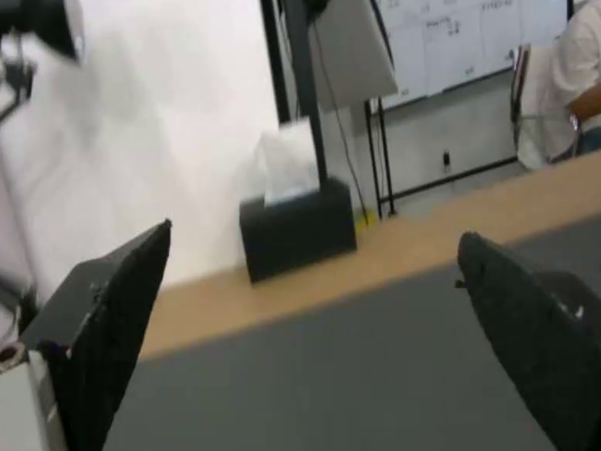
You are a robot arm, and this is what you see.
measured depth of the point at [558, 396]:
9 cm
the point at [340, 120] observed depth:
277 cm
direct distance the point at [558, 396]–the point at [413, 269]:
52 cm
